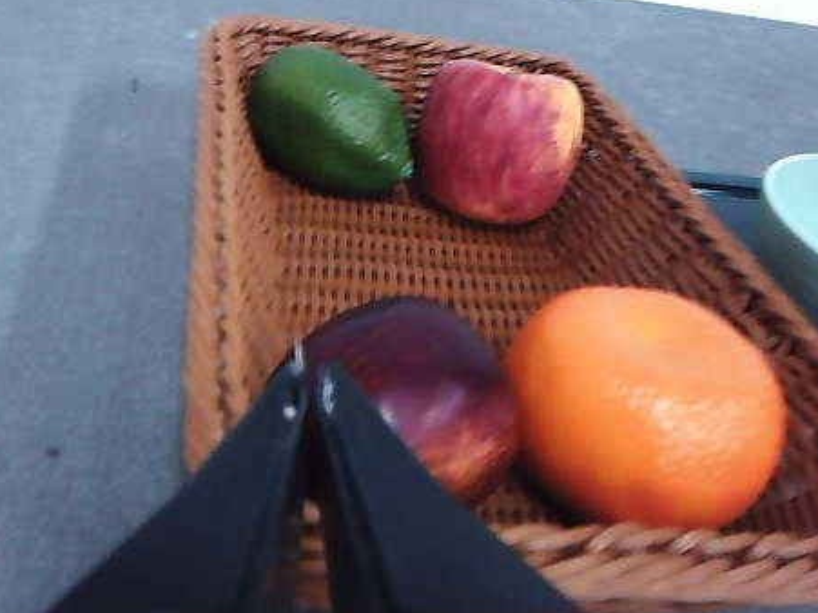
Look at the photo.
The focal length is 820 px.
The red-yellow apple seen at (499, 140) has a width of 0.07 m.
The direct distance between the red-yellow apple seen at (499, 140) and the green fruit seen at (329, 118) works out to 0.07 m.
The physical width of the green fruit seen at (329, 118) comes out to 0.06 m.
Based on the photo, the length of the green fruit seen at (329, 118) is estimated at 0.08 m.
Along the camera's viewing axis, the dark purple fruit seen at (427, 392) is 0.20 m out.
